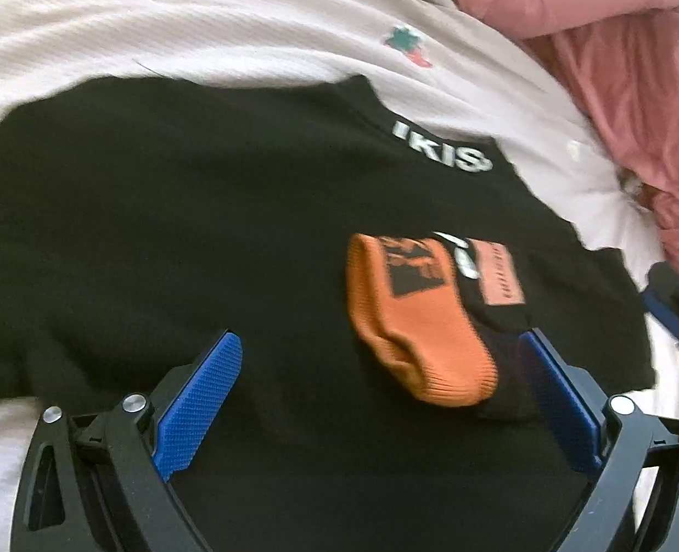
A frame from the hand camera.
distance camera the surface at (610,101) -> 14.3 inches
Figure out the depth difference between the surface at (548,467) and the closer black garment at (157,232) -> 1.2 inches
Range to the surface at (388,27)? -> 10.6 inches
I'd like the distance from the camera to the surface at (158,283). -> 4.5 inches
